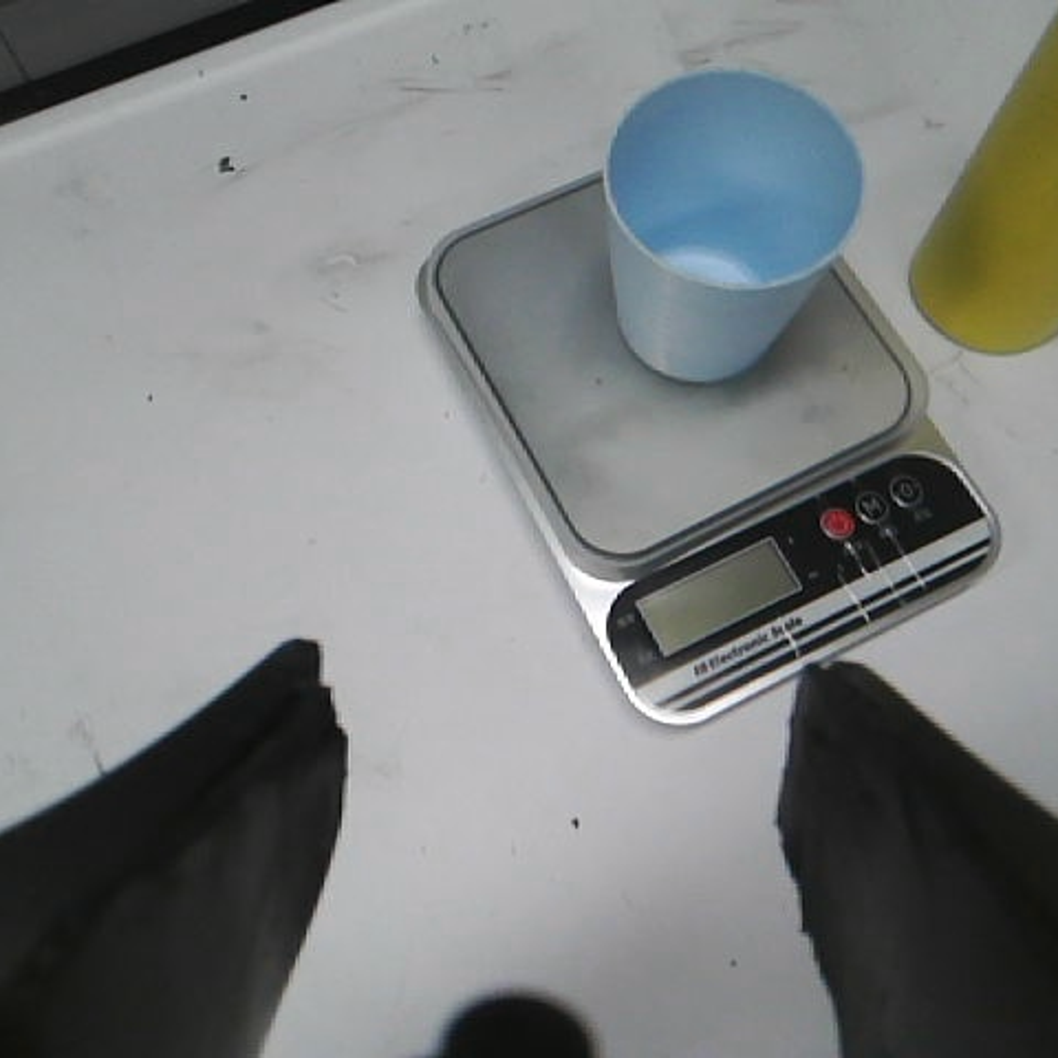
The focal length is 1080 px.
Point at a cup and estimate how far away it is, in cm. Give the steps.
Pixel: (730, 166)
Endpoints: (626, 342), (796, 87)
Size in pixels = √((796 − 626)² + (342 − 87)²) = 306 px
True size ≈ 9.6 cm
Depth = focal length × true size / size in pixels = 1080 × 9.6 / 306 = 33.9 cm
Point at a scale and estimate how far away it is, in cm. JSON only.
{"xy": [750, 523], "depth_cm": 37.8}
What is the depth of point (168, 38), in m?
0.47
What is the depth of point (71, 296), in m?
0.42
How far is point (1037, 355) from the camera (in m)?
0.43
